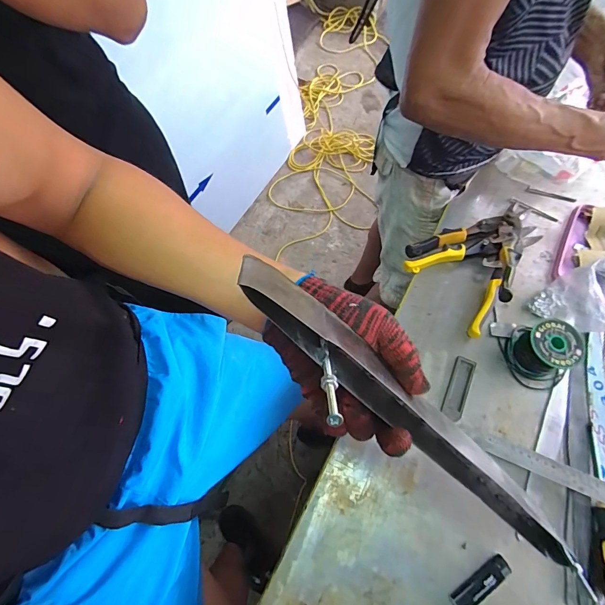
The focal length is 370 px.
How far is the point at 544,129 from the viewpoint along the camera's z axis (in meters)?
0.414

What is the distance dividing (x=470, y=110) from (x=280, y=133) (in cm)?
126.0

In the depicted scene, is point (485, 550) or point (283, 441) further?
point (283, 441)

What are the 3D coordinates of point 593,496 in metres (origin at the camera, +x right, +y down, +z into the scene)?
(0.365, 0.244, 0.458)

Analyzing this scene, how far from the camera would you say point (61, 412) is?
0.304 meters

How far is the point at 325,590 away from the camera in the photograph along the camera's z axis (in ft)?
1.426

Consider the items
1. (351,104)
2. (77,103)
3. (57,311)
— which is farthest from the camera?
(351,104)

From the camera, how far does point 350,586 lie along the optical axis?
437 millimetres

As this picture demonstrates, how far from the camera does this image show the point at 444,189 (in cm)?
65.0

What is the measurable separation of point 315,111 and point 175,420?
1752mm

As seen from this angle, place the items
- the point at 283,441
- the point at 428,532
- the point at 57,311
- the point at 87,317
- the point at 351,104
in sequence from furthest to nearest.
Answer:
the point at 351,104 → the point at 283,441 → the point at 428,532 → the point at 87,317 → the point at 57,311

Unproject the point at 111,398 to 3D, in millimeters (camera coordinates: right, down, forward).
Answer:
(-179, 90, 344)

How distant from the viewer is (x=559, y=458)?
1.601 ft

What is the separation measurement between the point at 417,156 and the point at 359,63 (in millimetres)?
1771

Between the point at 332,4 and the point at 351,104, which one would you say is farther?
the point at 332,4

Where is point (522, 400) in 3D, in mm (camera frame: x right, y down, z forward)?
(317, 142, 527)

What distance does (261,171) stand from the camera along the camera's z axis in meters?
1.576

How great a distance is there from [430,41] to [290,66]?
128.5 centimetres

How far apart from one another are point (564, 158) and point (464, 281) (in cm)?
35.8

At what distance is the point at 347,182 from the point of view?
5.428ft

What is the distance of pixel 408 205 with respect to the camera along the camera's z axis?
0.700m

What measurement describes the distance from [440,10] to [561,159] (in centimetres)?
49.2
